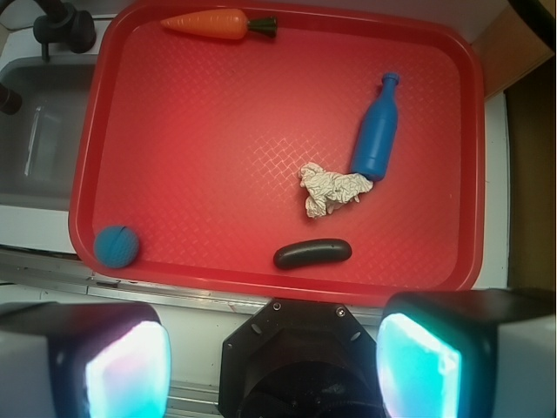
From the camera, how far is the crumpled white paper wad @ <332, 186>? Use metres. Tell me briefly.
The distance between the lens and the crumpled white paper wad @ <332, 186> is 0.256m.
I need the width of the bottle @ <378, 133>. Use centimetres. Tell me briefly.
The bottle @ <378, 133> has a width of 3.3cm.
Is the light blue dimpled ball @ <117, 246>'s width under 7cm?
Yep
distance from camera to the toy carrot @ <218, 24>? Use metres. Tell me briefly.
The z-distance from the camera to the toy carrot @ <218, 24> is 0.293m.
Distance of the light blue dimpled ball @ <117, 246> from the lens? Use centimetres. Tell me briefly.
Looking through the camera, the light blue dimpled ball @ <117, 246> is about 25.9cm away.
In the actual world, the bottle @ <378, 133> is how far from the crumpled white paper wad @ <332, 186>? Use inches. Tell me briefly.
The distance from the bottle @ <378, 133> to the crumpled white paper wad @ <332, 186> is 2.7in.
